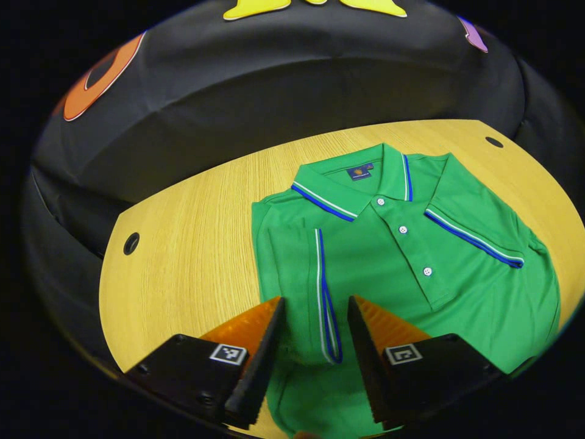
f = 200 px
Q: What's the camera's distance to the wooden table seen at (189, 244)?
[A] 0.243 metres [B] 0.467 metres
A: A
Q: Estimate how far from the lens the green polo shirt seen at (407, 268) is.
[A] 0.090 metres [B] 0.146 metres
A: B
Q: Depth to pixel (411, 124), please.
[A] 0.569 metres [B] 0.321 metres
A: B
